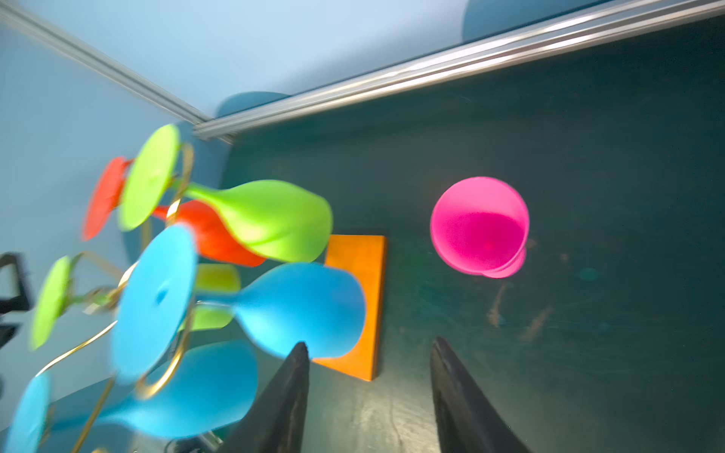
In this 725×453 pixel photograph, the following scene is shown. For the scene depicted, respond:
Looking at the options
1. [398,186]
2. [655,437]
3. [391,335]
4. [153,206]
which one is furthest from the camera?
[398,186]

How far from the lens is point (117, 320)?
152 millimetres

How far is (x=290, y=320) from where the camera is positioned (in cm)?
19.2

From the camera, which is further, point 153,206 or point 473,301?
point 473,301

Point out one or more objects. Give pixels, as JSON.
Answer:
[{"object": "pink wine glass", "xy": [478, 225]}]

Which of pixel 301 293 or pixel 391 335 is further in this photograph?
pixel 391 335

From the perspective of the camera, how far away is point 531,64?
1.338 ft

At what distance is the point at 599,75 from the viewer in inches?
14.04

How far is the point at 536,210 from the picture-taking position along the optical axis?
0.35 metres

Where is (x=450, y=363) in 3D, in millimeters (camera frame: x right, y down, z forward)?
(25, 44, 76)

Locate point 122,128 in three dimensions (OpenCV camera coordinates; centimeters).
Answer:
(-62.7, -18.8, 65.8)

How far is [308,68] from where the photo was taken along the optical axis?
530 millimetres

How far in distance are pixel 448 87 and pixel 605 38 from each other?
214 mm

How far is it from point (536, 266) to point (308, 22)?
496 mm

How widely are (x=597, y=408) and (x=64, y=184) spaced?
3.322 feet

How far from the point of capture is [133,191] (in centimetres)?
19.8

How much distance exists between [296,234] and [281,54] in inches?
15.99

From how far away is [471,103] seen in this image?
44.4cm
